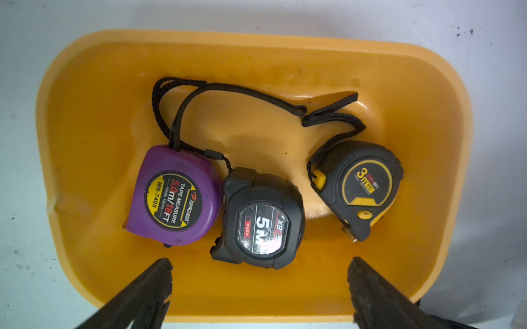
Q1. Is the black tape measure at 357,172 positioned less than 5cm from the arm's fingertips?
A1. no

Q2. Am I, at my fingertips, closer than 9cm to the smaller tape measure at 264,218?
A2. yes

